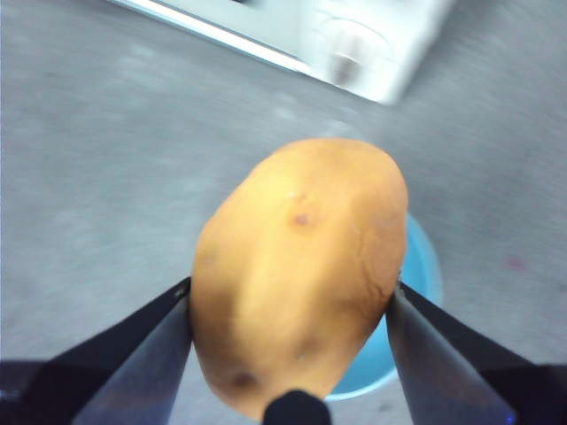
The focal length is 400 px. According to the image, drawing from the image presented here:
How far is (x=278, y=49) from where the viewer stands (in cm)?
27.7

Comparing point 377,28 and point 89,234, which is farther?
point 89,234

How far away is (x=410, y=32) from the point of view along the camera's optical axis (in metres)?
0.204

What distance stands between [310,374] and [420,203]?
8.66 inches

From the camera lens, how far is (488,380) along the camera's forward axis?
0.077 meters

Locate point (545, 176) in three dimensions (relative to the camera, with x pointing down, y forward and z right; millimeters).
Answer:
(-26, 297, 188)

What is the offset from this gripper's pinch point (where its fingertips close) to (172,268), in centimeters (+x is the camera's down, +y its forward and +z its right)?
(1.5, 15.1, -8.4)

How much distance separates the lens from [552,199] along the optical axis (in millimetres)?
293

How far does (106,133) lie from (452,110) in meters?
0.265

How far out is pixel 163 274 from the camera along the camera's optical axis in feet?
0.931

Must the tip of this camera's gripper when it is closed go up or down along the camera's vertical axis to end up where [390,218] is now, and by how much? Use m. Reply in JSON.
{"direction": "up", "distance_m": 0.024}

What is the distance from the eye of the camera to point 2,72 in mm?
319

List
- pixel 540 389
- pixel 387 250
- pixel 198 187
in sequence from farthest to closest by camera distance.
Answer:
pixel 198 187 → pixel 387 250 → pixel 540 389

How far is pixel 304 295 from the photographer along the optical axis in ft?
0.309

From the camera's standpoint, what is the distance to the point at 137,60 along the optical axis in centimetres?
32.0

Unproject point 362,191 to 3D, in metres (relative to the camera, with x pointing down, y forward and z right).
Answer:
(-0.005, 0.105, 0.019)

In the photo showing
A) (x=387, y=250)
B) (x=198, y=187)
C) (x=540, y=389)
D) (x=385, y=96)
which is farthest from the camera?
(x=198, y=187)

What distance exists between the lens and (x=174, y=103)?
312mm

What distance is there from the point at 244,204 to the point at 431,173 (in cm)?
22.5

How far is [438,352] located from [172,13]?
29.2 centimetres

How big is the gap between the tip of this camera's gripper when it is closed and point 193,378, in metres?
0.173

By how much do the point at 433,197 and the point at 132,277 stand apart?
225 mm

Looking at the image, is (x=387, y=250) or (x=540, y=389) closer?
(x=540, y=389)

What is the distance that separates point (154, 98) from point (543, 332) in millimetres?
329

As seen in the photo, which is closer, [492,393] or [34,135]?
[492,393]

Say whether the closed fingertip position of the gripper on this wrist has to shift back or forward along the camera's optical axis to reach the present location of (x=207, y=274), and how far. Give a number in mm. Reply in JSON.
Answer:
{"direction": "back", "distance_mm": 29}

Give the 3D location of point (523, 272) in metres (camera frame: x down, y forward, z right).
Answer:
(0.043, 0.282, 0.163)
